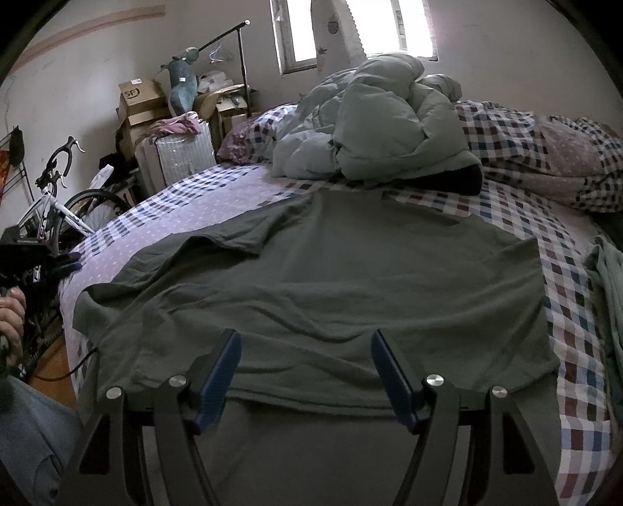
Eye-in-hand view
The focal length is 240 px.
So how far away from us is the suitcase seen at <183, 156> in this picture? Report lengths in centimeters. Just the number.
108.5
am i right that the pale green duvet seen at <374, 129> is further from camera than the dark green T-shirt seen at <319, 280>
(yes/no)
yes
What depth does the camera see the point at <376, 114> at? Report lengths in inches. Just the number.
14.4
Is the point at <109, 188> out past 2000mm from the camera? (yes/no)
no
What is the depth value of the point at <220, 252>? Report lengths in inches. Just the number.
11.9
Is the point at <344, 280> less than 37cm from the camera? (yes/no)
yes
